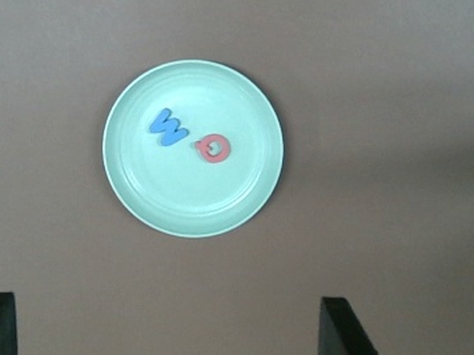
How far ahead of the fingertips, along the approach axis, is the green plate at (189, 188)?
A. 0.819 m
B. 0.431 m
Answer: B. 0.431 m
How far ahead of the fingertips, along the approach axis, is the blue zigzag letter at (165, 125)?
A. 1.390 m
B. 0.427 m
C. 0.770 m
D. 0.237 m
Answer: B. 0.427 m
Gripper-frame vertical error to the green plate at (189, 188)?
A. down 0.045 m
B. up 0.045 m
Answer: A. down 0.045 m
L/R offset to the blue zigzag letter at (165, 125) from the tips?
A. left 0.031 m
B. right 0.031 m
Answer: A. left 0.031 m
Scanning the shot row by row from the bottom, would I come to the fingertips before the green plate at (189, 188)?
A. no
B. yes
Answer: B. yes
